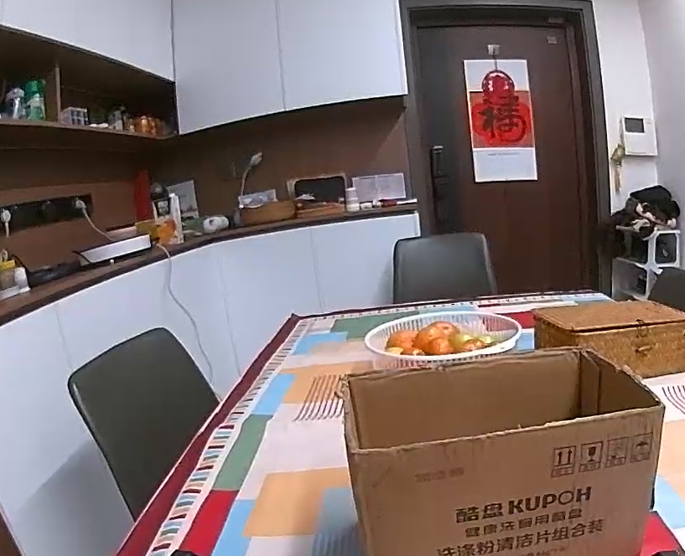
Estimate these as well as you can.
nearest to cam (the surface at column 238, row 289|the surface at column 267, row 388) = the surface at column 267, row 388
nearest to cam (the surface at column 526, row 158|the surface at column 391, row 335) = the surface at column 391, row 335
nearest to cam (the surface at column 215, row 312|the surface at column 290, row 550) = the surface at column 290, row 550
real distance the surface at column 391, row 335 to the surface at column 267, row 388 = 0.24 m
